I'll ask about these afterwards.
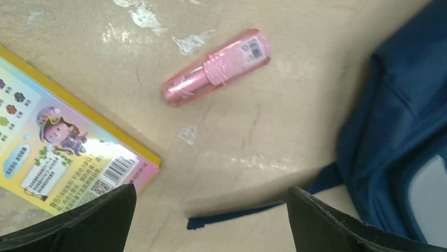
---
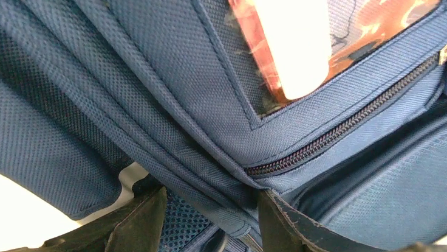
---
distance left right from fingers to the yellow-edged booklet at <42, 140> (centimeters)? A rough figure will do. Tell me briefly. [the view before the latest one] 13 centimetres left.
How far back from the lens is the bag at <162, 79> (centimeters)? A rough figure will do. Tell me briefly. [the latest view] 9 centimetres, roughly.
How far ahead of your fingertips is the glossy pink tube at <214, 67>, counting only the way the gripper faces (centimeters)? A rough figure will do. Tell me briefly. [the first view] 9 centimetres forward.
